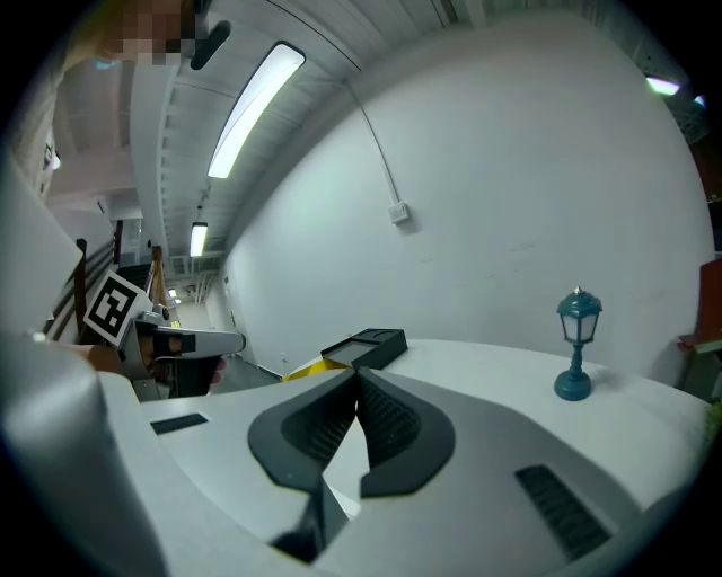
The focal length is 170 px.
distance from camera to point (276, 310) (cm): 176.3
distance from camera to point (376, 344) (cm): 58.7
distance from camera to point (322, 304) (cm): 128.2
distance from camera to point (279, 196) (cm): 147.7
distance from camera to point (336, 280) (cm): 115.4
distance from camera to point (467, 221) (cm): 65.6
